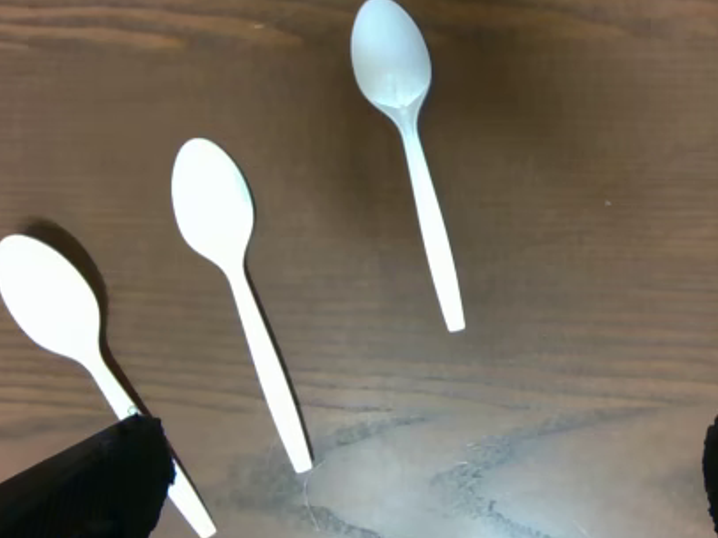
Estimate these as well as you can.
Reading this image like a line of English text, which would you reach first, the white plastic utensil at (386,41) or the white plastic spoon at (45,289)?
the white plastic spoon
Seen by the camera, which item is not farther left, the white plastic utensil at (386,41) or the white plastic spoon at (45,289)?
the white plastic utensil
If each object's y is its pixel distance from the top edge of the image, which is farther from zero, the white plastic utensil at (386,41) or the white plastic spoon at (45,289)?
the white plastic spoon
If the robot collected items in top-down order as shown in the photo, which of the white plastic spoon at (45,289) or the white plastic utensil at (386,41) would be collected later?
the white plastic spoon
